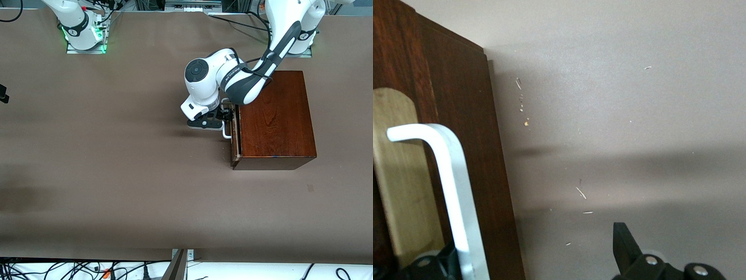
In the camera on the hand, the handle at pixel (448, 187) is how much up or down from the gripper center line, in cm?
up: 4.4 cm
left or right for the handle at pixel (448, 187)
left
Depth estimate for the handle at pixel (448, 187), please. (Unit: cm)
11.3 cm
